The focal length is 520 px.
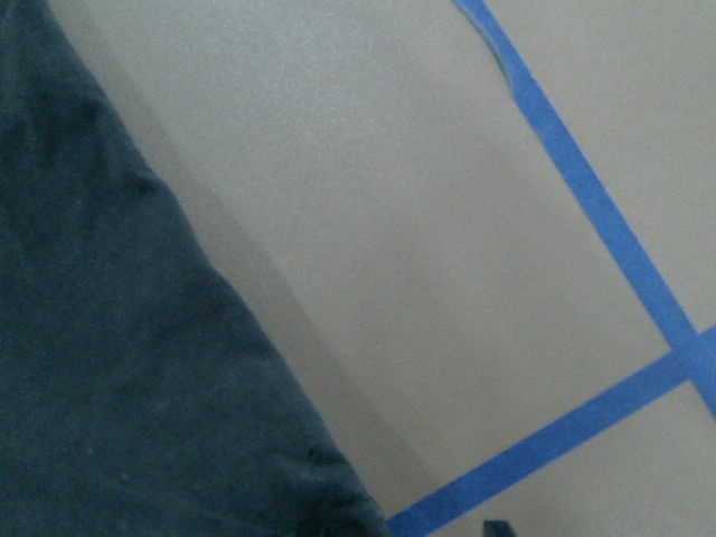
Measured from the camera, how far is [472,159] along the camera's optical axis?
0.172m

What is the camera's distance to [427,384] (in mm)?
162

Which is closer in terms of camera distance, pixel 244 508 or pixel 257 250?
pixel 244 508

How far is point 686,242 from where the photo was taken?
0.547 feet

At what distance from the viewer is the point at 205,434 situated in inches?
5.92

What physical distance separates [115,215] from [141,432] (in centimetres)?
6.8

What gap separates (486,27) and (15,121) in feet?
0.528

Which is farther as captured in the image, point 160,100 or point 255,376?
point 160,100

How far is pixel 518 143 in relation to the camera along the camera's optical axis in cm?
17.2

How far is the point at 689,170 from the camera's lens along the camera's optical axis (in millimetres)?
170

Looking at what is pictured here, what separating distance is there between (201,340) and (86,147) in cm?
7.4

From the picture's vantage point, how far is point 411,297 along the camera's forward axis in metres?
0.166

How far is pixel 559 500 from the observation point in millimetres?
156

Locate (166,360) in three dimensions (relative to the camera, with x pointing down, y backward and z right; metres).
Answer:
(0.029, -0.158, -0.059)

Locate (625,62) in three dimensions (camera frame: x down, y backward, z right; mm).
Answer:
(-70, -176, 91)

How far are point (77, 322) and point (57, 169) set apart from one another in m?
0.050

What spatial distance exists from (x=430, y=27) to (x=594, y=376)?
0.420 ft

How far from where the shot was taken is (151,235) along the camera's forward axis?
163mm

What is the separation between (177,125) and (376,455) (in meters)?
0.126

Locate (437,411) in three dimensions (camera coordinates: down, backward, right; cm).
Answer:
(4.5, -16.1, 2.4)

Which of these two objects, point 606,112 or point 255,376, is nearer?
point 255,376
